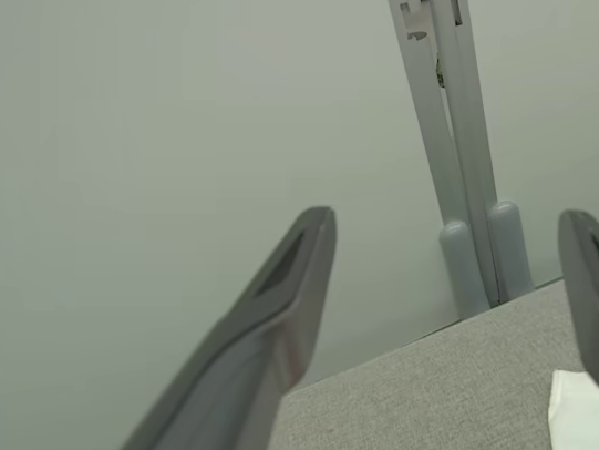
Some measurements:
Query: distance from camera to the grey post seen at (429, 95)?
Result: 54 centimetres
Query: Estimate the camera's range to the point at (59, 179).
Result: 54 centimetres
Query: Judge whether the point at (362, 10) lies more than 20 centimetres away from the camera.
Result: yes
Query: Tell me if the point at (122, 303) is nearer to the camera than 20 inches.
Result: no
